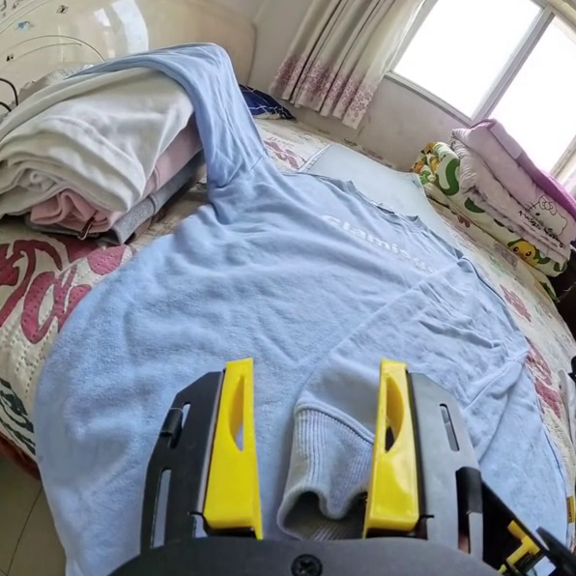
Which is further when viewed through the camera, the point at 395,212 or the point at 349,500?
the point at 395,212

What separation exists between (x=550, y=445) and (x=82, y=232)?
677 millimetres

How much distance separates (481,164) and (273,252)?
4.321 feet

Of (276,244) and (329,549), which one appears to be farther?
(276,244)

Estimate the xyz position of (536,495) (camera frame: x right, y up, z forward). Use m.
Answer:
(0.291, -0.220, 0.162)

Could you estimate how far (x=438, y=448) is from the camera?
64mm

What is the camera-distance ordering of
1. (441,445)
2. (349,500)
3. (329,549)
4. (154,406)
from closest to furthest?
(329,549), (441,445), (349,500), (154,406)

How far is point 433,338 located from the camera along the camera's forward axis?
29.2 centimetres

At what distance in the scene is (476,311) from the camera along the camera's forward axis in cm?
39.9

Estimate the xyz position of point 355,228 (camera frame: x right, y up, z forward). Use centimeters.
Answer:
(11.3, 10.5, 46.2)

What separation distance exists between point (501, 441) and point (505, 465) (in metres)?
0.030

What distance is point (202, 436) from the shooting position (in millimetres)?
75

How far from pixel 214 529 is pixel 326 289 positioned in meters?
0.259

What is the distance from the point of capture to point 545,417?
30.6cm

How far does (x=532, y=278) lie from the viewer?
3.480 feet

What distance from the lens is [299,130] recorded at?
1.381m

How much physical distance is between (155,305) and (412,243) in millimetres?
483

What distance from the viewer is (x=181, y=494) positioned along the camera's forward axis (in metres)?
0.056

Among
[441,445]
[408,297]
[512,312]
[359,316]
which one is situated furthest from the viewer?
[512,312]

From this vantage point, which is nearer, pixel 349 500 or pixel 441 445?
pixel 441 445

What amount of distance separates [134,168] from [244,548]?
0.277m

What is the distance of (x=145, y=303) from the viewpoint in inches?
8.27

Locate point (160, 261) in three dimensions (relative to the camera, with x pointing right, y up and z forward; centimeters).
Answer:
(-12.6, 3.1, 26.0)
